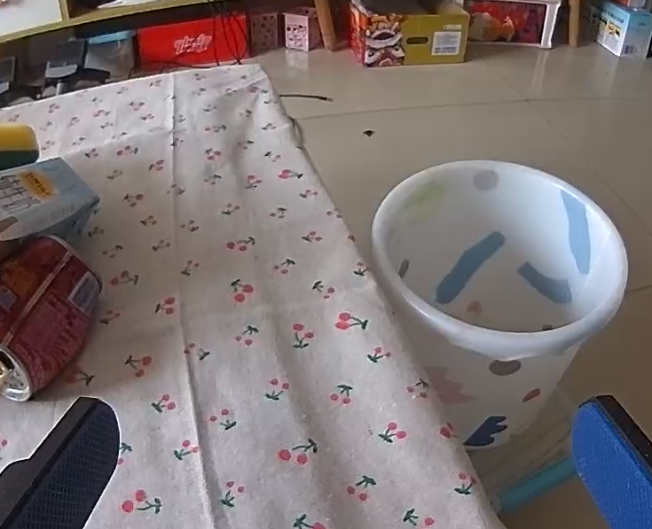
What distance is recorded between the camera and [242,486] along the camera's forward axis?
0.232 m

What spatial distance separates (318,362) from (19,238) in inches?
7.02

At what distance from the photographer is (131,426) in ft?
0.832

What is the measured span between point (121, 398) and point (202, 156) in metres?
0.220

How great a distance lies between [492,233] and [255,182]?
0.706ft

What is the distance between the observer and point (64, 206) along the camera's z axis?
0.314 metres

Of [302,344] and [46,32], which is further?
[46,32]

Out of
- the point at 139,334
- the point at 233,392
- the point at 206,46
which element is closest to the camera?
the point at 233,392

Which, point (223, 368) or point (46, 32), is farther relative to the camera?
point (46, 32)

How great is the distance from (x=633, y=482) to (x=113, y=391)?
0.254 meters

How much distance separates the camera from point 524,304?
0.498 metres

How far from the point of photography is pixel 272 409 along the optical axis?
26.3 cm

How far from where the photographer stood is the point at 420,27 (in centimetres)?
122.0

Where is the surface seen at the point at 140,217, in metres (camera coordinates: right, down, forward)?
(-0.131, -0.033, 0.371)

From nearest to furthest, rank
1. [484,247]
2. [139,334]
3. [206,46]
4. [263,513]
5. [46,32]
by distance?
[263,513] < [139,334] < [484,247] < [46,32] < [206,46]

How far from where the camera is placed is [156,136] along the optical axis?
44.3 cm

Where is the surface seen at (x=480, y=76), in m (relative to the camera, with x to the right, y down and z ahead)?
(0.378, -0.462, 1.251)

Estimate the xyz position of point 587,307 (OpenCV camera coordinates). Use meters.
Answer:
(0.205, 0.035, 0.393)

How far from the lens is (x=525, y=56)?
1.357 metres

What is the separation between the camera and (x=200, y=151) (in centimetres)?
42.6

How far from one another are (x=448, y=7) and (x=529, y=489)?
1.251 meters

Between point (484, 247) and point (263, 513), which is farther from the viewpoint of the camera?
point (484, 247)

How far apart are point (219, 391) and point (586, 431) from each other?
8.07 inches
